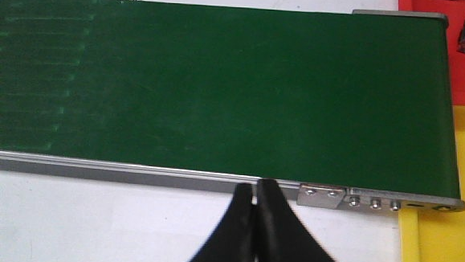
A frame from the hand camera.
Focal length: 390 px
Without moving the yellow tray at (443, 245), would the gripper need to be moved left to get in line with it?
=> No
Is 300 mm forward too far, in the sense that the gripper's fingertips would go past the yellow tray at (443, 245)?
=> Yes
